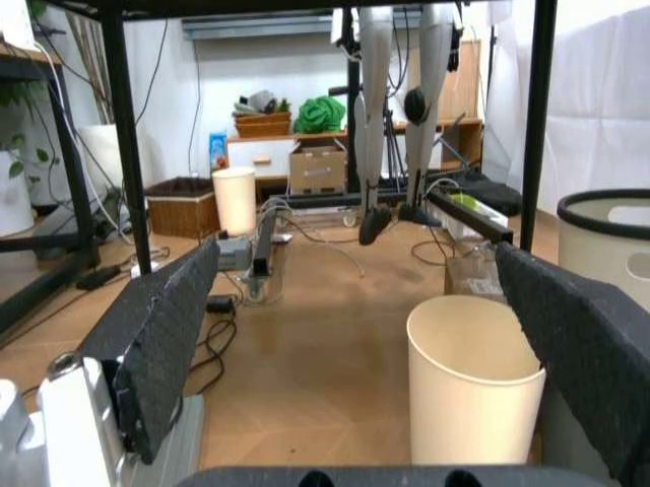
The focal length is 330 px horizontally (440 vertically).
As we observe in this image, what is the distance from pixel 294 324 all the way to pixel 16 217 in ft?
7.36

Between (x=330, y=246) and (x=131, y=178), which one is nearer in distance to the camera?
(x=131, y=178)

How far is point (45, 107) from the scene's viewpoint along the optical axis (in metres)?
2.33

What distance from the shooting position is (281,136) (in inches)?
88.77

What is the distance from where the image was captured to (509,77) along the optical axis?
200.9 cm

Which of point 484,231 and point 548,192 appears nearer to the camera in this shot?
point 484,231

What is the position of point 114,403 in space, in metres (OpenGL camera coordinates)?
(-0.045, -0.025, -0.070)

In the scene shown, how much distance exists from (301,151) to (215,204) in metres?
0.61

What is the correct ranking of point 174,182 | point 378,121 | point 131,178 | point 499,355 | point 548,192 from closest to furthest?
1. point 499,355
2. point 131,178
3. point 378,121
4. point 548,192
5. point 174,182

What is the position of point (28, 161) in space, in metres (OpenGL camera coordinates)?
(-2.192, 0.470, -2.402)

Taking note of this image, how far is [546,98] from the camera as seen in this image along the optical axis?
898 millimetres

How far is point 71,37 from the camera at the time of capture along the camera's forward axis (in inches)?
90.95

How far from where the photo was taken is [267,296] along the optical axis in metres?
1.31

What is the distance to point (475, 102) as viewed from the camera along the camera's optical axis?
230.9cm

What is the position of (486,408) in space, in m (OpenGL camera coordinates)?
(0.243, -0.182, -0.488)

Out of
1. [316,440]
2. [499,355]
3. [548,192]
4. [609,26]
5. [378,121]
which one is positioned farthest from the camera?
[548,192]

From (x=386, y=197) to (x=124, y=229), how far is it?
1627 mm

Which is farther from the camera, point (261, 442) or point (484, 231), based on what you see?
point (484, 231)

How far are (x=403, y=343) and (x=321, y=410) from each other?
34.2 cm

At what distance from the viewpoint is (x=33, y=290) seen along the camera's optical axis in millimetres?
1257

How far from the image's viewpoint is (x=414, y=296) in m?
1.26

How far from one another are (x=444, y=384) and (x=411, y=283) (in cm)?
86.9

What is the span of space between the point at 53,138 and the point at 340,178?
84.39 inches
